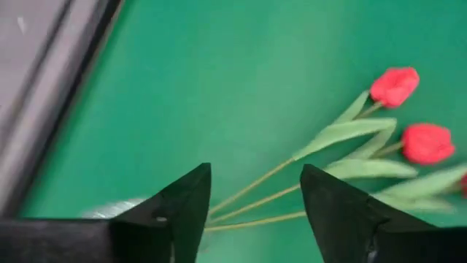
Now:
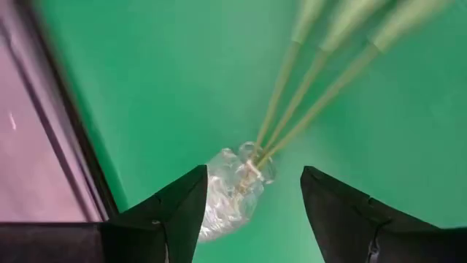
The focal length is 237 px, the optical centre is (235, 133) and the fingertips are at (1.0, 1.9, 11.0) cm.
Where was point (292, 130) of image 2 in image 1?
[243, 223]
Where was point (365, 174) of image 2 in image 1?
out of view
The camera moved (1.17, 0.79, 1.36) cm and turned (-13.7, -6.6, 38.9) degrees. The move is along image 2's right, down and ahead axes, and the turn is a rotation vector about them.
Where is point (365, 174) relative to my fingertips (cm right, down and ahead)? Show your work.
Match in image 1: out of view, so can't triangulate
Estimated depth: about 23.7 cm
Right of the camera = (x - centre x) * depth / focal length = (365 - 235) * 23.7 / 237 = 13.0 cm
Down from the camera = (y - centre y) * depth / focal length = (174 - 133) * 23.7 / 237 = 4.1 cm
From the fingertips = (right, down, depth) - fingertips = (13.0, 4.1, 23.7) - (1.0, 1.9, 11.0) = (12.0, 2.2, 12.7) cm
If I closed now, would that point be between the fingertips? no
